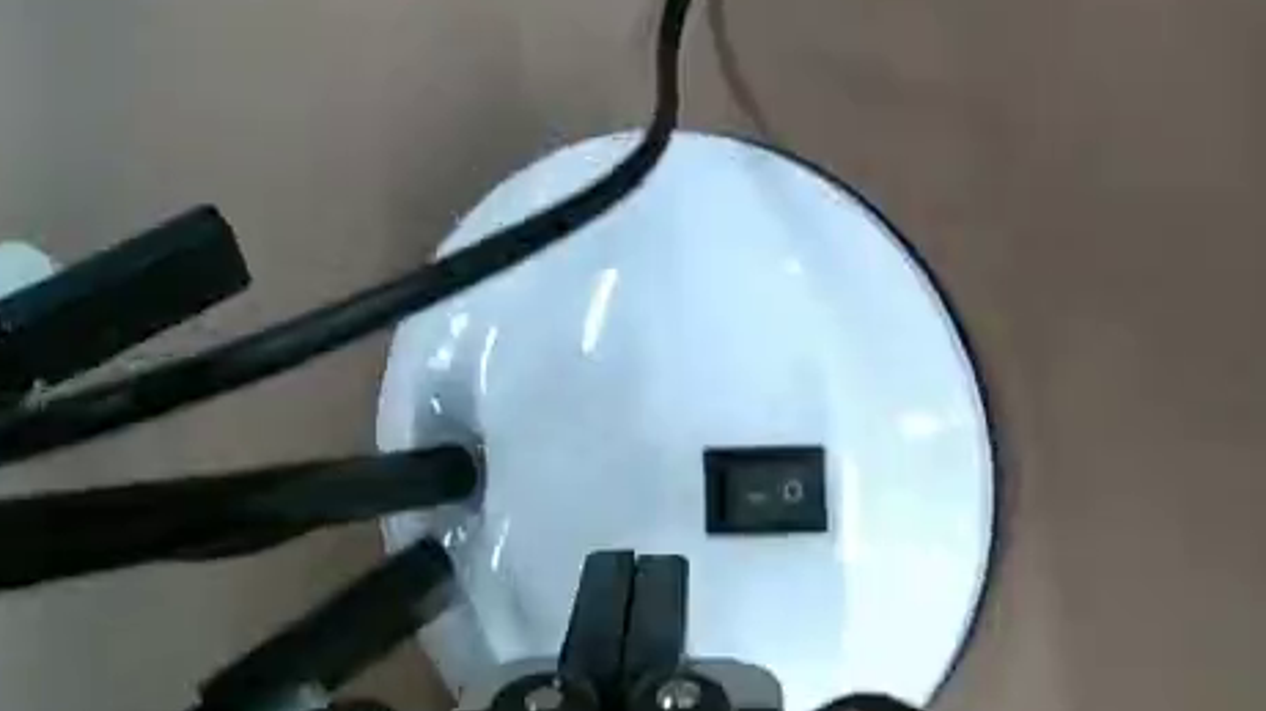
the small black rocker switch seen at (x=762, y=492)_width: 16 millimeters.
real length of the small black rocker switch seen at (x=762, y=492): 22 millimeters.
